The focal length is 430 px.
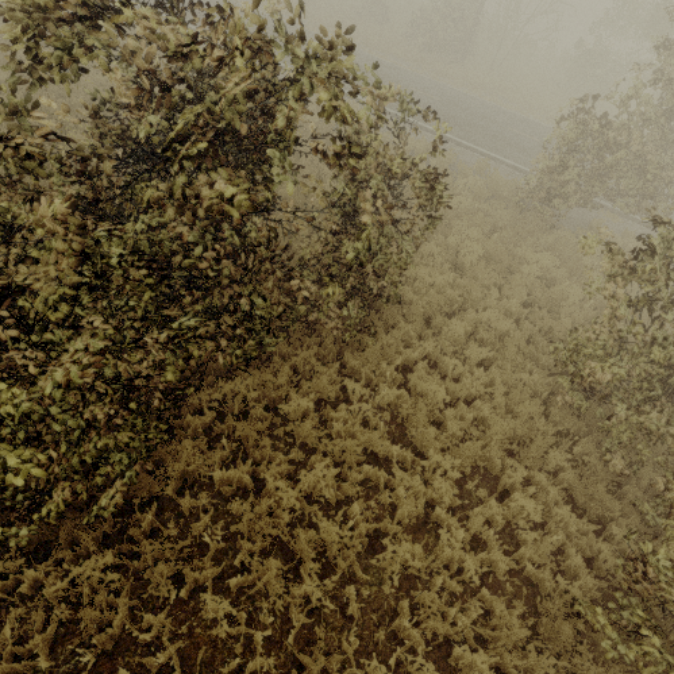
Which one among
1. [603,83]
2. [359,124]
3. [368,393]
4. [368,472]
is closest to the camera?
[359,124]

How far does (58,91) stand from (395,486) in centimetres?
1406

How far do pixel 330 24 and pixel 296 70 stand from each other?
2907 cm

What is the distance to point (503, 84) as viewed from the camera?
2447 centimetres

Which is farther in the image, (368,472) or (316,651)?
(368,472)

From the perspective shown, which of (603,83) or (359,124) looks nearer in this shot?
(359,124)

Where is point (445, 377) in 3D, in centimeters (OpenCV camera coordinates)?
(206, 76, 803)

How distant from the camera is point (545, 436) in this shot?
7.22m

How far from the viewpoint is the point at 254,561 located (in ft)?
16.2

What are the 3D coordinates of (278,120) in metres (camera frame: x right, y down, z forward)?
(-0.47, -1.78, 3.59)

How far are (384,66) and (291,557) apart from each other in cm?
2349

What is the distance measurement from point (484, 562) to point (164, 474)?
416 cm

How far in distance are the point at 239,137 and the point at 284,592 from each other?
4.99m

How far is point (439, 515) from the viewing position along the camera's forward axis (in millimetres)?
5957

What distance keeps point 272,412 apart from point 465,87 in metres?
23.7

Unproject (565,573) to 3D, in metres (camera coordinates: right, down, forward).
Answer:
(3.18, 3.28, 5.82)

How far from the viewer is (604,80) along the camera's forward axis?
952 inches

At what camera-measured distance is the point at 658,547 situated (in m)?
4.74

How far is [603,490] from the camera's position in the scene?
6.09 meters

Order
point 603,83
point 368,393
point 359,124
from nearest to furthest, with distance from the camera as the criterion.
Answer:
point 359,124
point 368,393
point 603,83

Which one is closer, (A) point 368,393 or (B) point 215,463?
(B) point 215,463

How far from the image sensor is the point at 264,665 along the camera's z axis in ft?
15.1

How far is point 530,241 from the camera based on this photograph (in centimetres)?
1171
